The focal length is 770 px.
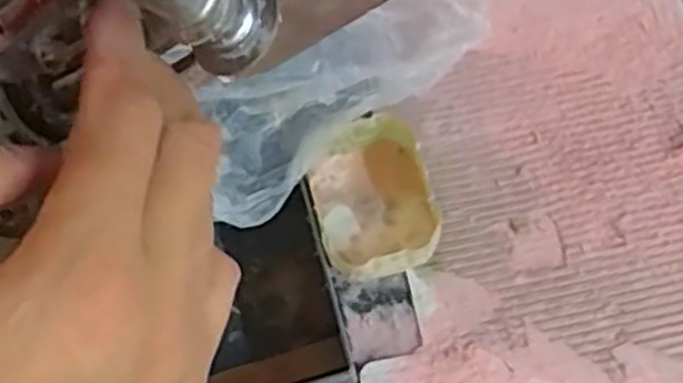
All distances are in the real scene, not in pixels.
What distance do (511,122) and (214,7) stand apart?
0.39 meters

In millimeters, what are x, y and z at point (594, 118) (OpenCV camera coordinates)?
(182, -53, 546)

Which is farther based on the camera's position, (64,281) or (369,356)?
(369,356)

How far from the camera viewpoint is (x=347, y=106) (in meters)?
0.48

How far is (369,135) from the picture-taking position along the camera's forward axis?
1.681 feet

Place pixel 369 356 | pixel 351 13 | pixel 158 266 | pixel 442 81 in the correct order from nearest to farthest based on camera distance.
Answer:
pixel 158 266 → pixel 351 13 → pixel 369 356 → pixel 442 81

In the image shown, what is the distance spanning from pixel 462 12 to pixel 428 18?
26 millimetres

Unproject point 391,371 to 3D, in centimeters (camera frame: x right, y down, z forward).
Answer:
(3.2, 11.5, 49.1)

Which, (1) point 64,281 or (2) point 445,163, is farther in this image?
(2) point 445,163

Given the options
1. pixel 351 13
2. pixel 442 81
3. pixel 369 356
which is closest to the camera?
pixel 351 13

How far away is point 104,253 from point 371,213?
1.149 ft

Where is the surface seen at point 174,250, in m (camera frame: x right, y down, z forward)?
(-0.041, 0.014, 0.190)

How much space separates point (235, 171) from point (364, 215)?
0.304 feet

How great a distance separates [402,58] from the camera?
53.3cm

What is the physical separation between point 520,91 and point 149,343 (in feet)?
1.40

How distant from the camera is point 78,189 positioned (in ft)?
0.57

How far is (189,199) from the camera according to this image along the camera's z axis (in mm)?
199

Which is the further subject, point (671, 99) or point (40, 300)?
point (671, 99)

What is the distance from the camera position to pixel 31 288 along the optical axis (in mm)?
164

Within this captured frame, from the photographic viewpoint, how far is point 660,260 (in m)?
0.51

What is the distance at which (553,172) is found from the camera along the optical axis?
0.54 meters

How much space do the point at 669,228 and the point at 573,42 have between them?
0.500 ft

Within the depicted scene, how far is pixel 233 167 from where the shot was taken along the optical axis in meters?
0.48
